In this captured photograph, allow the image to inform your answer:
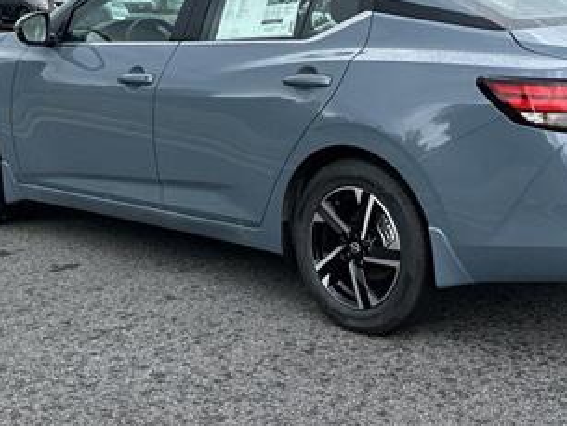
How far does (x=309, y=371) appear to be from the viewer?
4.22 m

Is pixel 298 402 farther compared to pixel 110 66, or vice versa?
pixel 110 66

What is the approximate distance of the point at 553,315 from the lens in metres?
4.77

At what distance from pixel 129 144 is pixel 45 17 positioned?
0.98 meters

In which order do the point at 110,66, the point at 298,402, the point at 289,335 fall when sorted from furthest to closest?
the point at 110,66 > the point at 289,335 > the point at 298,402

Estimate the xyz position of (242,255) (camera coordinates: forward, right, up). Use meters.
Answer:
(5.88, -0.20, -0.21)

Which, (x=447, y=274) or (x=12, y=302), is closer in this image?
(x=447, y=274)

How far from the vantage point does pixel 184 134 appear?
511cm

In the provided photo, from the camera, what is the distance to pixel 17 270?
5661mm

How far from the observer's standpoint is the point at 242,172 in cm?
488

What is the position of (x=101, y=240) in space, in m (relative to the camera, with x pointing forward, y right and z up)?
(6.22, -0.96, -0.15)

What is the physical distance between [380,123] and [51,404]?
1.52 meters

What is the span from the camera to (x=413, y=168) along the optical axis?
13.8 ft

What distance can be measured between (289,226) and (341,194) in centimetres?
36

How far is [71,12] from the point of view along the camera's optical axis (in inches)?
230

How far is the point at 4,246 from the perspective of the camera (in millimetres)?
6132

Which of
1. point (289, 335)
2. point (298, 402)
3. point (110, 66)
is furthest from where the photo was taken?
point (110, 66)

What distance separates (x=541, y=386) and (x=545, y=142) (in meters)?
0.84

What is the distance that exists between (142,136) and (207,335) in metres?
1.12

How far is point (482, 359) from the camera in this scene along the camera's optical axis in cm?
427

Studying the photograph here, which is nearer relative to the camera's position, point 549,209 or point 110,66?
point 549,209

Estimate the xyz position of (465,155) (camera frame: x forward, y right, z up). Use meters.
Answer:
(4.08, 0.64, 0.20)

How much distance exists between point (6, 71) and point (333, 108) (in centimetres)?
235
